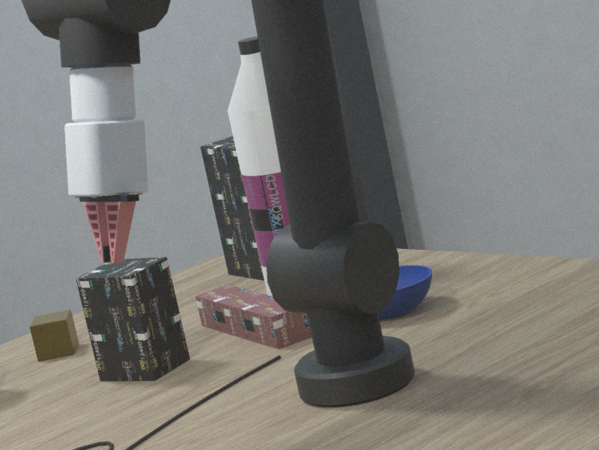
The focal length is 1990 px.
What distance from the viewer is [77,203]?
19.135 feet

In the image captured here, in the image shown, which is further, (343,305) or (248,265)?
(248,265)

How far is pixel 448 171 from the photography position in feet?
17.36

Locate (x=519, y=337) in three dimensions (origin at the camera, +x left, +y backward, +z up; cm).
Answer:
(-22.7, -205.2, -11.5)

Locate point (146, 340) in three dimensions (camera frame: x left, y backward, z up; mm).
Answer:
(166, -2159, -126)

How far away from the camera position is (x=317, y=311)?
77.02 inches

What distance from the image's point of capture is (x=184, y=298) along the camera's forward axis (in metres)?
2.50

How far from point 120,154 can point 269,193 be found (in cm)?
66.4

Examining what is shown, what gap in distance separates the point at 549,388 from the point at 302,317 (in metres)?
0.41

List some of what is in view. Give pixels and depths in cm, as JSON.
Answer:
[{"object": "box", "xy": [251, 316], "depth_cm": 222.5}]

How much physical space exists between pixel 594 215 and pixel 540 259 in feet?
9.39

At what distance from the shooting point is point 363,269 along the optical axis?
193.1cm

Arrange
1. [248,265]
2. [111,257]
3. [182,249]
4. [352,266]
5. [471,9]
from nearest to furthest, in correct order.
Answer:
1. [111,257]
2. [352,266]
3. [248,265]
4. [471,9]
5. [182,249]

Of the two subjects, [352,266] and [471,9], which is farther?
[471,9]

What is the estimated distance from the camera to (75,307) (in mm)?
5944

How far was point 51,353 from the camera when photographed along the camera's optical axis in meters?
2.35

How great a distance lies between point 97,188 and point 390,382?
0.41m

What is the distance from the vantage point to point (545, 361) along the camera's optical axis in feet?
6.42
